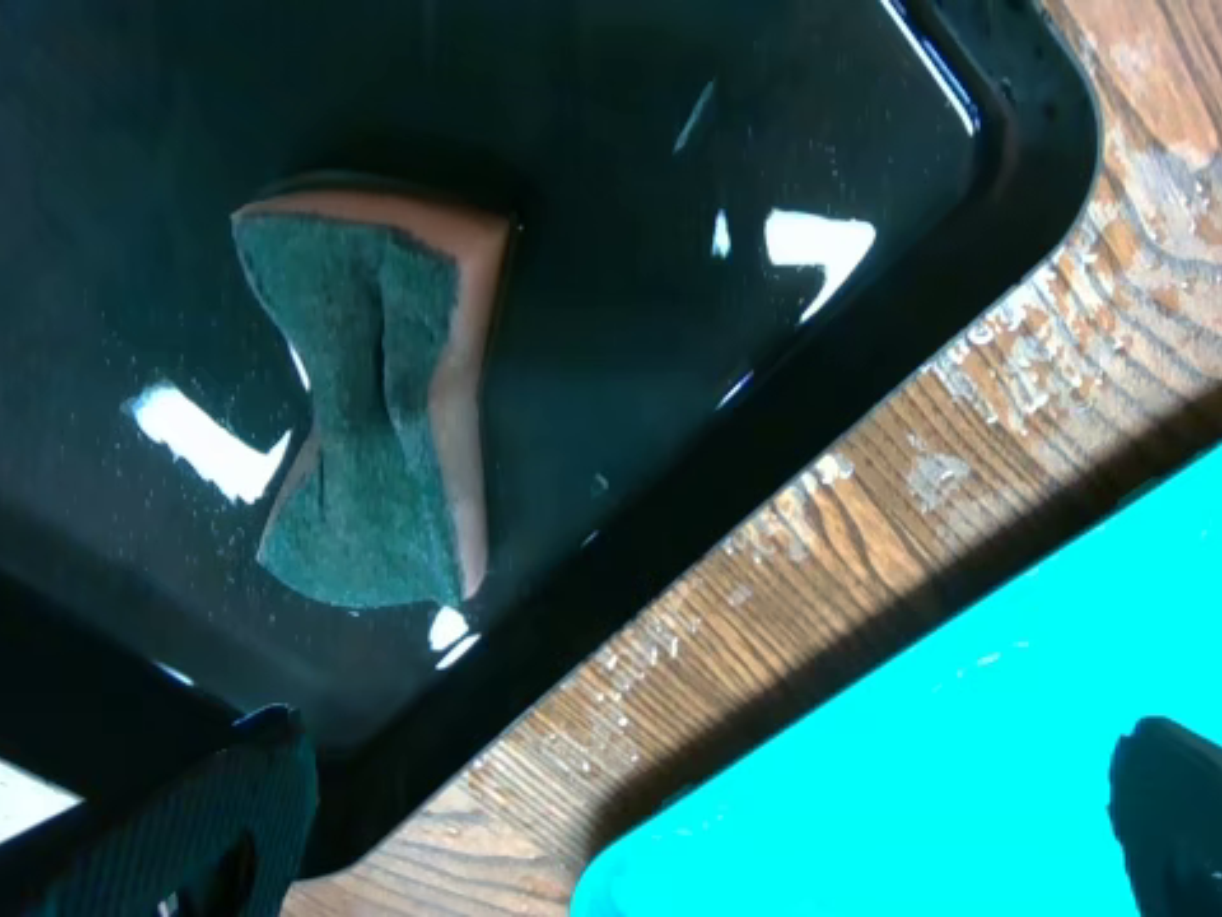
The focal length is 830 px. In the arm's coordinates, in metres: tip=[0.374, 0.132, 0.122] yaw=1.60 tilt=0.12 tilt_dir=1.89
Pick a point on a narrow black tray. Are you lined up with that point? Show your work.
Narrow black tray: pixel (92, 136)
Going straight down, the gripper lands at: (655, 392)
Gap right in the image ≈ -0.118 m
Gap up in the image ≈ 0.060 m
Image right, in the arm's axes = (cos(yaw), sin(yaw)) = (cos(1.60), sin(1.60)) = (-0.029, 1.000)
Image up, in the arm's axes = (-sin(yaw), cos(yaw)) = (-1.000, -0.029)
Move = gap right × image right + gap up × image up = -0.118 × (-0.029, 1.000) + 0.060 × (-1.000, -0.029) = (-0.057, -0.120) m
New position = tip + move = (0.374, 0.132) + (-0.057, -0.120) = (0.317, 0.012) m
Length of the move = √((-0.057)² + (-0.120)²) = 0.133 m
Lined up (within 0.02 m)? 0.133 ≥ 0.02, so no
